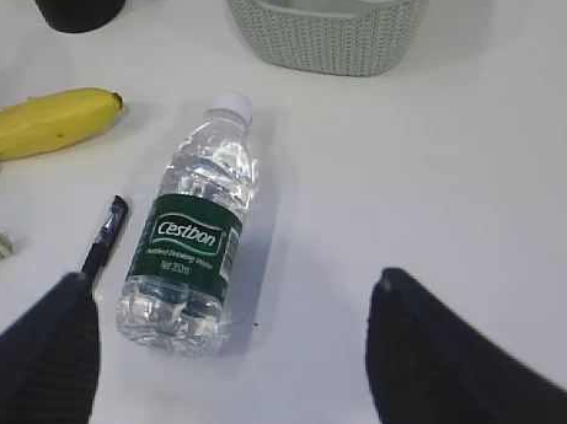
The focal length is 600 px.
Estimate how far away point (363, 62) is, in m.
0.439
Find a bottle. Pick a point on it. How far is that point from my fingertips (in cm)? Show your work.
Where the fingertips would meet: at (228, 287), depth ≈ 12.1 cm
Bottle: at (171, 306), depth ≈ 33.5 cm
Ahead = object depth - fingertip depth = 33.5 - 12.1 = 21.4 cm
Right of the fingertips ≈ -3.4 cm
Down from the fingertips ≈ 5.5 cm
Total distance = √(ahead² + right² + down²) = √(21.4² + (-3.4)² + 5.5²) = 22.4 cm
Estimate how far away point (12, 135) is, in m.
0.446
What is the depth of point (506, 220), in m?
0.384
